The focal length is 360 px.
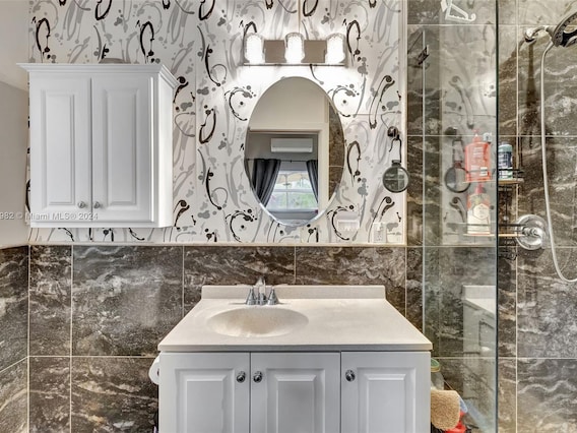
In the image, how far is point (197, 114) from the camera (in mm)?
1849

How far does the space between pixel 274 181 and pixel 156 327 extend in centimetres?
96

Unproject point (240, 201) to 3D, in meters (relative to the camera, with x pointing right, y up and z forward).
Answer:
(-0.25, 0.08, 1.85)

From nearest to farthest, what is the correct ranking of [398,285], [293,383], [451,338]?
1. [293,383]
2. [451,338]
3. [398,285]

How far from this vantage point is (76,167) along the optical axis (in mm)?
1623

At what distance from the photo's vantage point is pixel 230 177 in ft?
6.08

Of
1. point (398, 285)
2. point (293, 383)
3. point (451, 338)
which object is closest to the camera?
point (293, 383)

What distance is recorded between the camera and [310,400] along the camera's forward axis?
4.06ft

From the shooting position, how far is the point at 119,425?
1.84 metres

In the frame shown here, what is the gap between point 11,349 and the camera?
174 cm

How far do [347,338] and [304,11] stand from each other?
1.61m

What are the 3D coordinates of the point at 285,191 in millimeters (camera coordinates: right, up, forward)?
(-13, 128, 1844)

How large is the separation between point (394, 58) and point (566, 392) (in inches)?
72.8

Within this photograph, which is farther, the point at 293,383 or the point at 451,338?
the point at 451,338

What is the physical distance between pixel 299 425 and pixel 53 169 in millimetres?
1490

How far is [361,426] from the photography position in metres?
1.24

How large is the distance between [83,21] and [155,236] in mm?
1165

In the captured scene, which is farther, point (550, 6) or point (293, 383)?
point (550, 6)

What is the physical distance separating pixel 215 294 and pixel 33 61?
1521 millimetres

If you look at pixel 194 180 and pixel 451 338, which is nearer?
pixel 451 338

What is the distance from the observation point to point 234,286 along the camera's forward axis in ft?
5.95

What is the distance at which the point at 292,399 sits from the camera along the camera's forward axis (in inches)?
48.7

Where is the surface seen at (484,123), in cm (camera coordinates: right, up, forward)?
(65, 31, 119)
